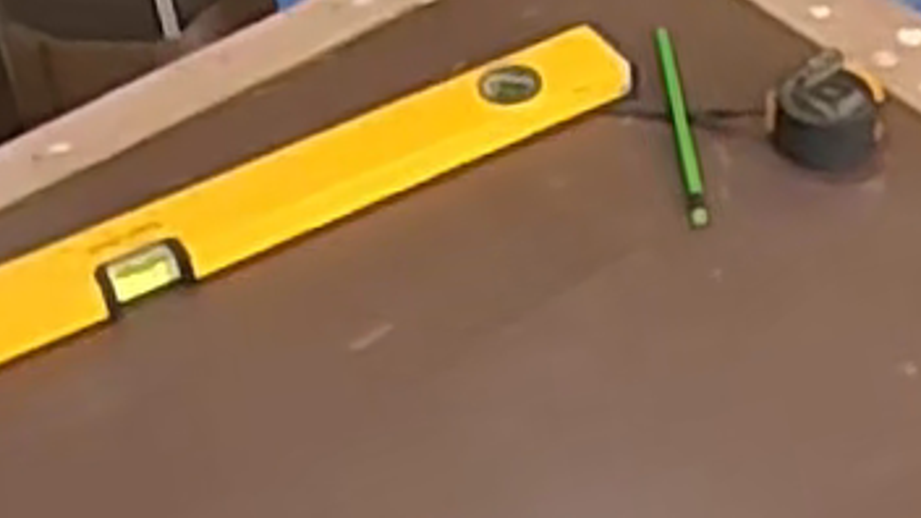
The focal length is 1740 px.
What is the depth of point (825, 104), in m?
0.938
